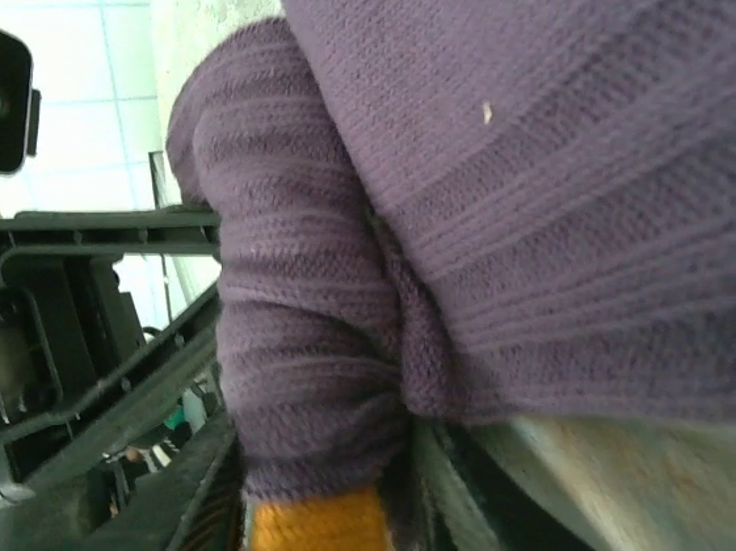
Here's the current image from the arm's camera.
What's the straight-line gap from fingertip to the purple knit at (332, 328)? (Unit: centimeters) 2.3 cm
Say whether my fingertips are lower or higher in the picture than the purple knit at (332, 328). lower
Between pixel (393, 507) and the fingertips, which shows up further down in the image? pixel (393, 507)
